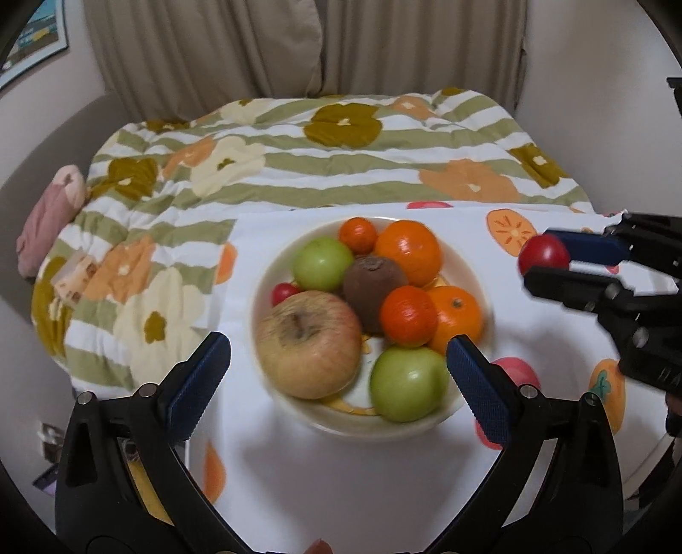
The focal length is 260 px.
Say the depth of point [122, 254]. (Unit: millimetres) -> It's about 540 mm away.
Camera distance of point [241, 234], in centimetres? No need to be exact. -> Somewhere near 30 cm.
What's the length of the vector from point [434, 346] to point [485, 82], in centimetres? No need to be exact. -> ~145 cm
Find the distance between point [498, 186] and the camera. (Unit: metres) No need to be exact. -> It's 0.59 m away.
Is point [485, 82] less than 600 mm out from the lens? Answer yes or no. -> No.
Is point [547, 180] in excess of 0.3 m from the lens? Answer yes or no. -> Yes.
